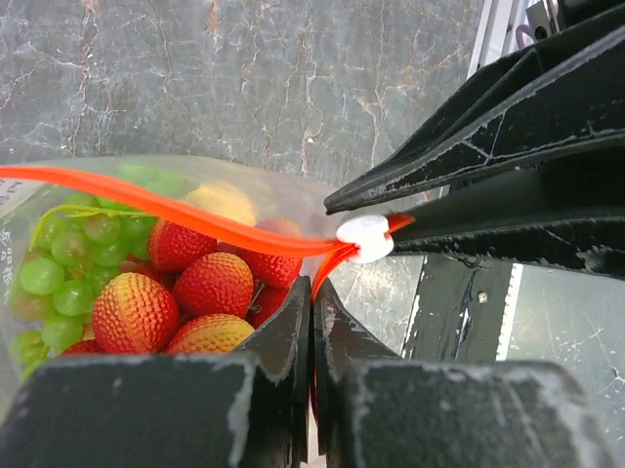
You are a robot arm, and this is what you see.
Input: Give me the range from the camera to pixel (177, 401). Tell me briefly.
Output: Estimated at 3.1 centimeters.
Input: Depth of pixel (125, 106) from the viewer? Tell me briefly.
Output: Roughly 31.2 centimeters from the viewpoint.
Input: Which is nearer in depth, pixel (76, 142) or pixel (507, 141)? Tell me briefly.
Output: Closer: pixel (507, 141)
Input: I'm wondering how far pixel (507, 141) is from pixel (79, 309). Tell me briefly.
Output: Straight line: 19.9 centimeters.
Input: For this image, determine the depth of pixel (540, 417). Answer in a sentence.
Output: The depth is 3.0 centimeters.
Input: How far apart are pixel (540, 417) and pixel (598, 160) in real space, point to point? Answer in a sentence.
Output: They're about 9.9 centimeters apart.
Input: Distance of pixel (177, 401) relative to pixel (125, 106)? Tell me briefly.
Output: Roughly 33.8 centimeters.
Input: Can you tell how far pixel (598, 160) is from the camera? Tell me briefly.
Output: Estimated at 10.3 centimeters.
